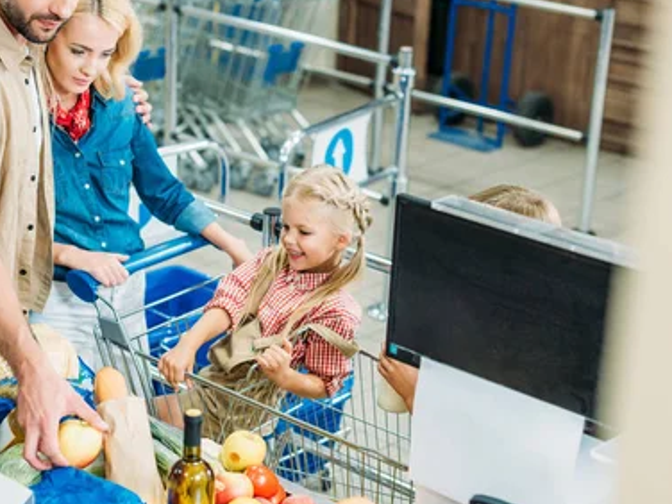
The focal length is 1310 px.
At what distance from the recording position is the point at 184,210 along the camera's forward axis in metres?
3.55

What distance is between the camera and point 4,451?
2.23 m

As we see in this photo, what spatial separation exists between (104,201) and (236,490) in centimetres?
149

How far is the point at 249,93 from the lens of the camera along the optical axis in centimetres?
760

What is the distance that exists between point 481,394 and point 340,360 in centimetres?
109

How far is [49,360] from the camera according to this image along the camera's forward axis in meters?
2.37

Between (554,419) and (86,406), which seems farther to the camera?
(86,406)

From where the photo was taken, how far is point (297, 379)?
293cm

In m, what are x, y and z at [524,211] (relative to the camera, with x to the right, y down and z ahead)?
(0.38, -0.08, 2.62)

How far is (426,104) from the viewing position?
9189 millimetres

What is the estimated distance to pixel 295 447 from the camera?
2729mm

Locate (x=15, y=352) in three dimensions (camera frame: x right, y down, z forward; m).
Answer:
(-0.58, 0.18, 2.32)

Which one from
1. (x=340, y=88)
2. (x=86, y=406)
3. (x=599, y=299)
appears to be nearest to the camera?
(x=599, y=299)

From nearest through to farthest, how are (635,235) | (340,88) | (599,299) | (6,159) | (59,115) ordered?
1. (635,235)
2. (599,299)
3. (6,159)
4. (59,115)
5. (340,88)

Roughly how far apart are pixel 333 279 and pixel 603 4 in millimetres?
5660

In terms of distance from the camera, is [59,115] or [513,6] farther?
[513,6]

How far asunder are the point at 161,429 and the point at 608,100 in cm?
661

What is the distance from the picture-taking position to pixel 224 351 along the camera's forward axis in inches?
123

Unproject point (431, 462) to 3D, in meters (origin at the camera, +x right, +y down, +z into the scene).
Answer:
(0.15, 0.32, 2.01)

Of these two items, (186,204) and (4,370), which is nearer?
(4,370)

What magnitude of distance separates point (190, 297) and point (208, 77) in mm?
3839

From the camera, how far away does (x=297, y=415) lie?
3170 millimetres

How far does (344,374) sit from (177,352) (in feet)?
1.30
